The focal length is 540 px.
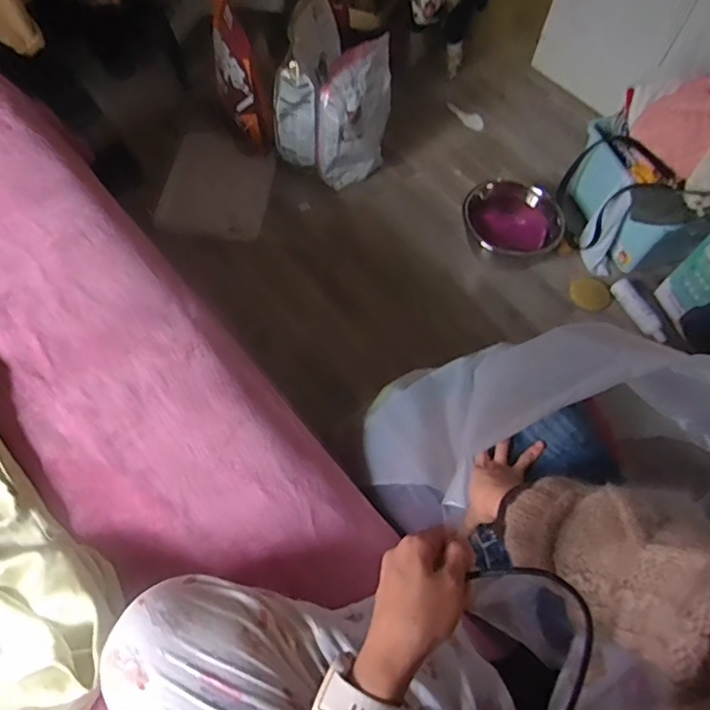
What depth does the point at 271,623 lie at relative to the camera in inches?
19.29

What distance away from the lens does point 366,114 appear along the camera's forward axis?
1.34m

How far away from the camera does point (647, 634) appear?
0.40 m

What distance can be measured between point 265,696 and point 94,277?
1.900 ft

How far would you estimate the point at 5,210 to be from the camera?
2.644ft

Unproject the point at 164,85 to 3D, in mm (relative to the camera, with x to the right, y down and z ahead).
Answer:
(-579, -821, 1657)

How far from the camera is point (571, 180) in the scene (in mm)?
1494

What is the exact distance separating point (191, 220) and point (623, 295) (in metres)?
1.11

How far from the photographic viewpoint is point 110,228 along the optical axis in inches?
31.97

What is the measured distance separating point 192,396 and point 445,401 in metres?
0.32

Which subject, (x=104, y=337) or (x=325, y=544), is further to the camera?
(x=104, y=337)

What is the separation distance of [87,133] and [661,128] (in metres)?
1.53

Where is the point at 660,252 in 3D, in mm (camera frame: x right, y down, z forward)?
(760, -255, 1354)

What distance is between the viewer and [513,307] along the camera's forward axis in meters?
1.37

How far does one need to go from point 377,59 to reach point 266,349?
0.72m

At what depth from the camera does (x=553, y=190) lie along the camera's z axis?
5.071 ft

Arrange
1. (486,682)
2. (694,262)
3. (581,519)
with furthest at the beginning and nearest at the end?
1. (694,262)
2. (486,682)
3. (581,519)

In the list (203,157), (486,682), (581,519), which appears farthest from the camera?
(203,157)

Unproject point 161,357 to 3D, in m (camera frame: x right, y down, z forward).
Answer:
(-0.255, 0.003, 0.717)

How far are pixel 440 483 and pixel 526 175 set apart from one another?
4.492 feet

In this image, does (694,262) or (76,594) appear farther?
(694,262)

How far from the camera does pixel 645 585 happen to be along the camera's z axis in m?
0.41

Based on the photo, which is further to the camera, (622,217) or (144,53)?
(144,53)
